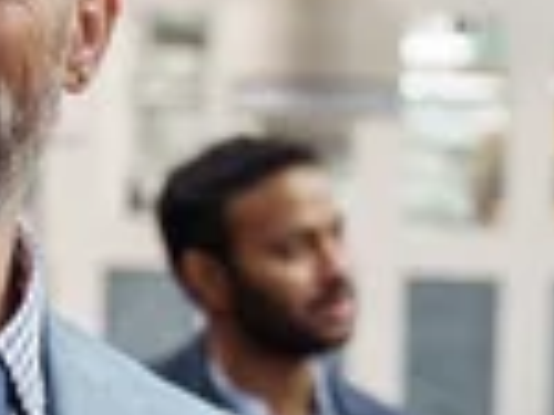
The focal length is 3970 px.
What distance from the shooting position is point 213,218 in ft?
16.3

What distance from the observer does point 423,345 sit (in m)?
10.2

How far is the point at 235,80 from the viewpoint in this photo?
10111 millimetres

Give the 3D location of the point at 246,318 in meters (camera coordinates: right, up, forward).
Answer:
(-0.04, -0.14, 4.90)

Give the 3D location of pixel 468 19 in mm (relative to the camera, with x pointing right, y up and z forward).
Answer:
(509, 502, 10551)

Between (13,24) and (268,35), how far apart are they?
816 centimetres

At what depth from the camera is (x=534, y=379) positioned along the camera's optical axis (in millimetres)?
10154

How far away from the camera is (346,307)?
4871mm

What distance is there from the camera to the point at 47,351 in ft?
6.40

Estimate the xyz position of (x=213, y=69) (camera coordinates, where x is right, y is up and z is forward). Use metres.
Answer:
(-0.17, 0.37, 10.46)

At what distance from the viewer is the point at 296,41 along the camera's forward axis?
9.99 m

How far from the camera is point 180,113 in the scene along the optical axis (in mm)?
10353

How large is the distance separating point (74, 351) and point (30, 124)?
15cm

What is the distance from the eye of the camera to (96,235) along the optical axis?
10140 millimetres
